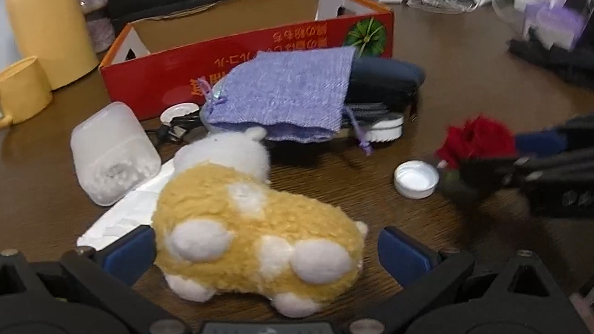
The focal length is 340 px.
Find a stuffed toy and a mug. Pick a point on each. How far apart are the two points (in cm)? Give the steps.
Stuffed toy: at (228, 234), depth ≈ 13.6 cm
Mug: at (20, 89), depth ≈ 40.4 cm
Gap in the image plane ≈ 37.7 cm
Depth gap = 40.4 − 13.6 = 26.8 cm
Distance = √(gap in the image plane² + depth gap²) = √(37.7² + 26.8²) = 46.3 cm
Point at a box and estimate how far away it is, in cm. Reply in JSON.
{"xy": [152, 69], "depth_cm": 32.3}
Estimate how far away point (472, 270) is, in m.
0.084
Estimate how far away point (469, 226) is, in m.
0.186
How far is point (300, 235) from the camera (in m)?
0.140
